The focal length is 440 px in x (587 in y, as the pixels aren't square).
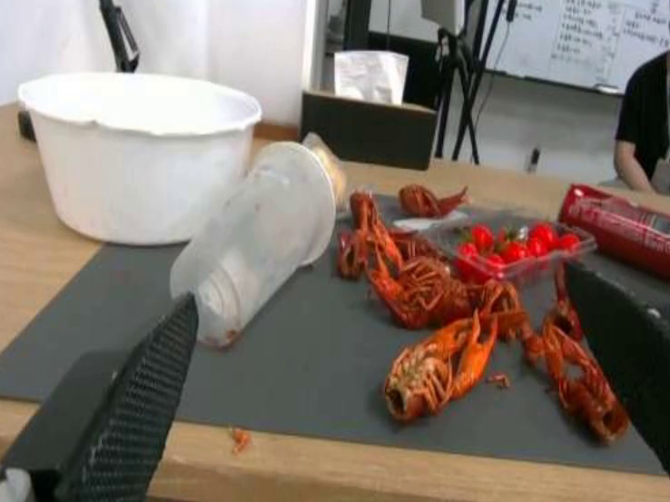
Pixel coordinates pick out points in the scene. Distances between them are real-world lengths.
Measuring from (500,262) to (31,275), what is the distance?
410 millimetres

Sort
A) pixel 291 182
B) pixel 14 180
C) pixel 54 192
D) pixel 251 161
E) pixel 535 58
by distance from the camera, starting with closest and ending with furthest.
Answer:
pixel 291 182 → pixel 54 192 → pixel 14 180 → pixel 251 161 → pixel 535 58

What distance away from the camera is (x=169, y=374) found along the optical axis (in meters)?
0.099

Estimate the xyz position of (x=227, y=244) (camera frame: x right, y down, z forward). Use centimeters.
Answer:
(-7.5, -0.3, 31.0)

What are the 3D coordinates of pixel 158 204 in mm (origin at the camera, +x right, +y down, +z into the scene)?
(-160, -32, 403)

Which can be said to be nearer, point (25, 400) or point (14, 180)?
point (25, 400)

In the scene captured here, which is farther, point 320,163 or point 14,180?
point 14,180

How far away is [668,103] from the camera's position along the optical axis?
182.5cm

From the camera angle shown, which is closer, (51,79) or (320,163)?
(320,163)

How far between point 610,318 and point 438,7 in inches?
57.08

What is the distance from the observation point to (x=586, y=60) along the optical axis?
2489 millimetres

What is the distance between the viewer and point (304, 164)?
15.09 inches

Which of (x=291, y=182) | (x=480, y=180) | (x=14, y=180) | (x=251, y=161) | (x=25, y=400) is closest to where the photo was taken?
(x=25, y=400)

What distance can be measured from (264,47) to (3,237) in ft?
1.592

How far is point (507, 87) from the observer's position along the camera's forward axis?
2769 mm

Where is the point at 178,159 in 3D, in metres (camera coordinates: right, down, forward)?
(-0.137, -0.060, 0.389)

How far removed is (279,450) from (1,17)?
33.82 inches

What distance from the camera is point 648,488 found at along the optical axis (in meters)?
0.258

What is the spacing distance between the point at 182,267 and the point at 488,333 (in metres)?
0.234

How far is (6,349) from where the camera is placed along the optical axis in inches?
11.32

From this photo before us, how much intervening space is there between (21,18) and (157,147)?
618 mm

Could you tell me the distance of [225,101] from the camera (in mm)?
546

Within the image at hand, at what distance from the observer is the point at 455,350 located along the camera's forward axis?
33.2 cm
